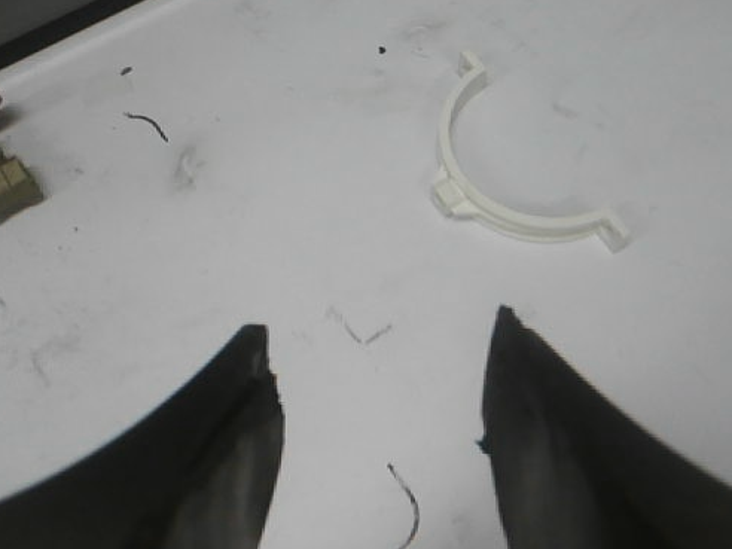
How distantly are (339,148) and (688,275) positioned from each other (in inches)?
8.15

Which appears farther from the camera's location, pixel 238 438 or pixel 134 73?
pixel 134 73

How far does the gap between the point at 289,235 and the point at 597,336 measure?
17.4 cm

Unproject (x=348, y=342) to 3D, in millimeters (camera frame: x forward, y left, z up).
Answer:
(383, 9, -35)

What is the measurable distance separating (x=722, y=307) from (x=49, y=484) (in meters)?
0.377

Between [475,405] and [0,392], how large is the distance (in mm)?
237

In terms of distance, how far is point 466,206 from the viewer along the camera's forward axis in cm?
39.7

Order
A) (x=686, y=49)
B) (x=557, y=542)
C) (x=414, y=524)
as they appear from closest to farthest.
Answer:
(x=557, y=542), (x=414, y=524), (x=686, y=49)

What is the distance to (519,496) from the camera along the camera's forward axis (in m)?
0.106

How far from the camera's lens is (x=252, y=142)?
432 mm

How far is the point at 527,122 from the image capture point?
43.2 cm

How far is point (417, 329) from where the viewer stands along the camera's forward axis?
1.262ft

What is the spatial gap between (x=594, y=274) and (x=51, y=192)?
0.308 m

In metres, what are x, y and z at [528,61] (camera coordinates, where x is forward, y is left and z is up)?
(0.449, -0.103, 0.134)

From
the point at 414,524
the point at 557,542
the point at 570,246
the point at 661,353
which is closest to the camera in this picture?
the point at 557,542

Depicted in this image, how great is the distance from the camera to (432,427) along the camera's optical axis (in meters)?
0.365

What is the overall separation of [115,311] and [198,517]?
33.3 cm

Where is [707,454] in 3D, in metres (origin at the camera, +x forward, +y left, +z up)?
(0.356, -0.163, -0.086)

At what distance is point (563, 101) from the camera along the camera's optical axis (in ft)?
1.433

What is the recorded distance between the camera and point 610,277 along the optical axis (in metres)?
0.392

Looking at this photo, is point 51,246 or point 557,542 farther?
point 51,246

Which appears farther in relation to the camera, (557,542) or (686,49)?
(686,49)

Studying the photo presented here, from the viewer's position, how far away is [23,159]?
1.414ft
